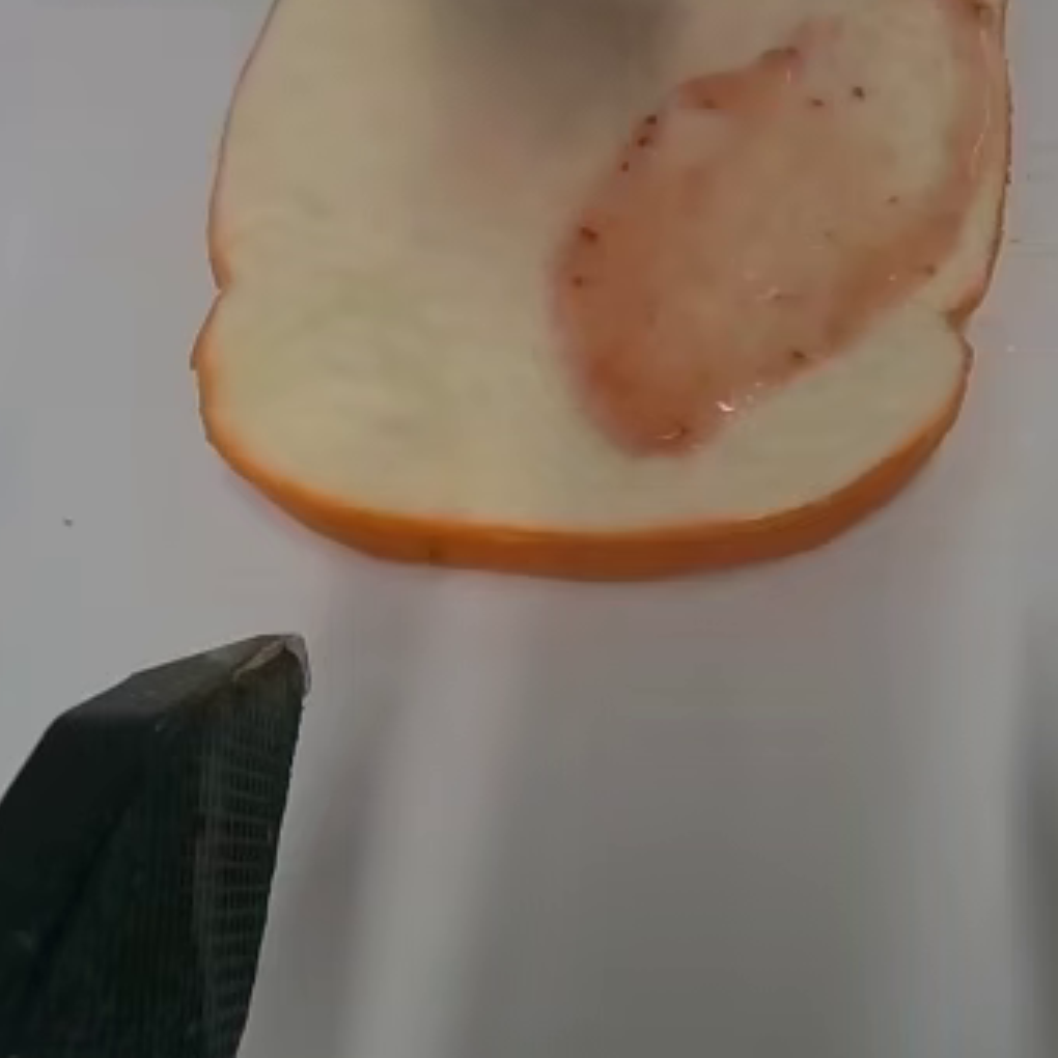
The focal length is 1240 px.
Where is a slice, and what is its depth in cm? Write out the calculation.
Location: (605, 231)
Edge pixels: (218, 178), (1001, 199)
Span in pixels = √((1001 − 218)² + (199 − 178)²) = 783 px
True span ≈ 10.2 cm
Distance from the camera = focal length × true span / span in pixels = 1240 × 10.2 / 783 = 16.2 cm
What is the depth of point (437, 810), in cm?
14.3
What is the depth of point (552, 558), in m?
0.146
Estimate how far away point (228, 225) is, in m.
0.161
